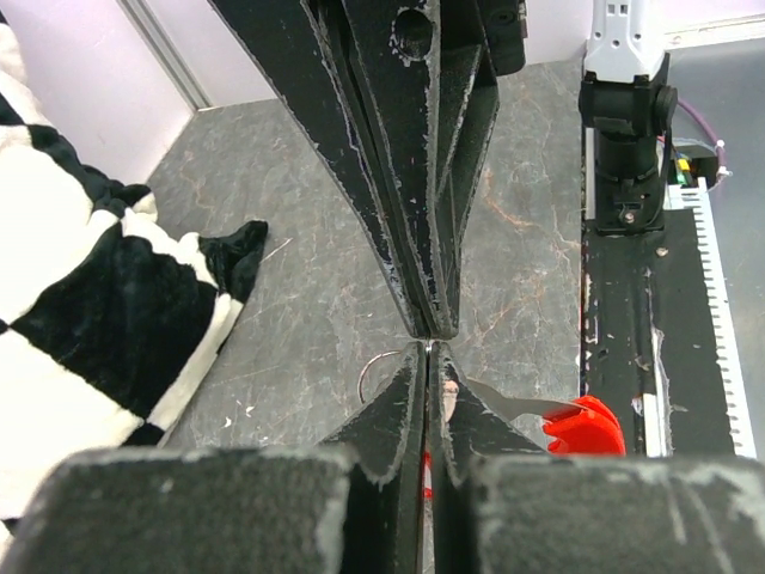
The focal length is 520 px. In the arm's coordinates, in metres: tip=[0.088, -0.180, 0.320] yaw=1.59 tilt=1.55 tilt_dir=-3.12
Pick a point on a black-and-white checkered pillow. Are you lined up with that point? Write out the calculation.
Black-and-white checkered pillow: pixel (79, 307)
Where the gripper would land if lowered vertically: (428, 353)
Offset right in the picture ≈ -0.365 m
Offset up in the picture ≈ 0.192 m
Picture right, in the arm's axes = (cos(yaw), sin(yaw)) = (cos(1.59), sin(1.59)) = (-0.019, 1.000)
Picture up, in the arm's axes = (-sin(yaw), cos(yaw)) = (-1.000, -0.019)
Move = offset right × picture right + offset up × picture up = -0.365 × (-0.019, 1.000) + 0.192 × (-1.000, -0.019) = (-0.185, -0.369) m
Target = tip + move = (0.088, -0.180) + (-0.185, -0.369) = (-0.097, -0.549) m
Length of the move = √((-0.185)² + (-0.369)²) = 0.413 m
Lined up (within 0.02 m)? 0.413 ≥ 0.02, so no
